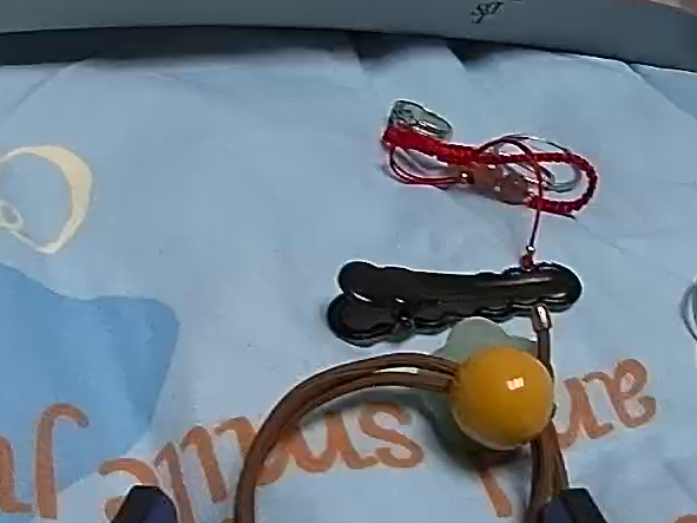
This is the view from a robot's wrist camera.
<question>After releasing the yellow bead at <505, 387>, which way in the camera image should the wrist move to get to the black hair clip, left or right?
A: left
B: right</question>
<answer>A: left</answer>
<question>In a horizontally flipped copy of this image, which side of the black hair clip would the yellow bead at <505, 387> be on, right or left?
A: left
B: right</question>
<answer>A: left</answer>
